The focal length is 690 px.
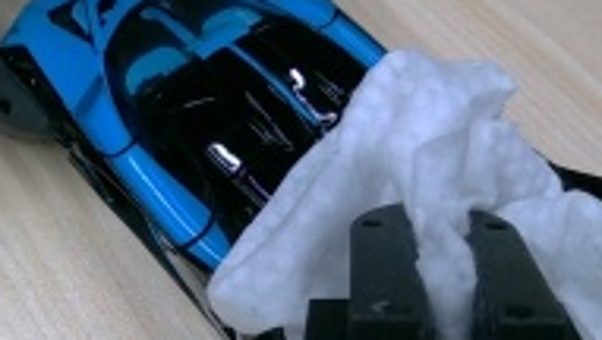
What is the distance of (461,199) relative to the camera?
8.5 centimetres

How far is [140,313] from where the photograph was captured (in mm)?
142

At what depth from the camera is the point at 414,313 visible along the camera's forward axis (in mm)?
69

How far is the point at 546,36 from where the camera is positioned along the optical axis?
182 mm

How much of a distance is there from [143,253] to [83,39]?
0.048 metres

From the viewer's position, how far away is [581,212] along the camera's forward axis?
0.084 meters

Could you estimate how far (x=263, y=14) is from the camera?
6.09 inches

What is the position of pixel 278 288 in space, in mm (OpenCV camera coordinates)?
(-3, 16, 90)

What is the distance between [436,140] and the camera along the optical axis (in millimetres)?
83

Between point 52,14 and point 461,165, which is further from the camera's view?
point 52,14

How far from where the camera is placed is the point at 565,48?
0.179 m

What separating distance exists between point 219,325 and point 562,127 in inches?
3.74

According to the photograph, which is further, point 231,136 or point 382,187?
point 231,136

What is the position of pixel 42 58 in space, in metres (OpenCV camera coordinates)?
(-0.053, -0.023, 0.149)

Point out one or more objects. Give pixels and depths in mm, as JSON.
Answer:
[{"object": "car", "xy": [187, 55], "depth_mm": 146}, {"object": "tissue", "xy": [449, 190], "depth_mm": 83}]

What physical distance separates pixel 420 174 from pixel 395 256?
0.038 ft

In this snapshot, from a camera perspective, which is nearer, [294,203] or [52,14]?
[294,203]
